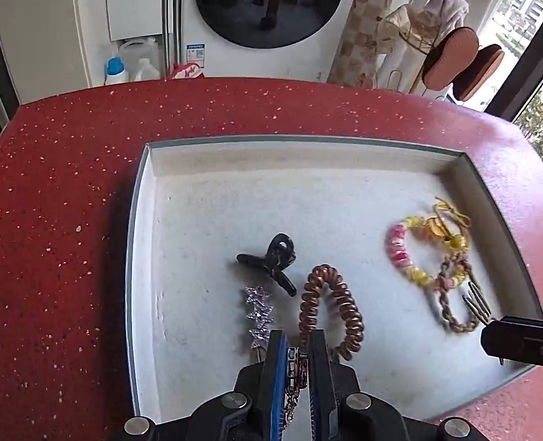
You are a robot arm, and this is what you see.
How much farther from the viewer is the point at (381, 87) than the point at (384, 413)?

1127 mm.

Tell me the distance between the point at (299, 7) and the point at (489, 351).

1137 mm.

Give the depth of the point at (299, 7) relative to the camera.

917 mm.

